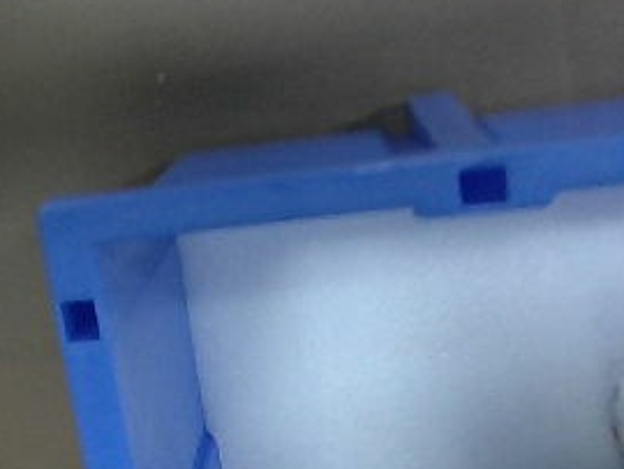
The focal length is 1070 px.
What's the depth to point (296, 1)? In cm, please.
37
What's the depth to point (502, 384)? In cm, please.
37
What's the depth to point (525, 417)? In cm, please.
37
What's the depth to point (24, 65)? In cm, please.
37
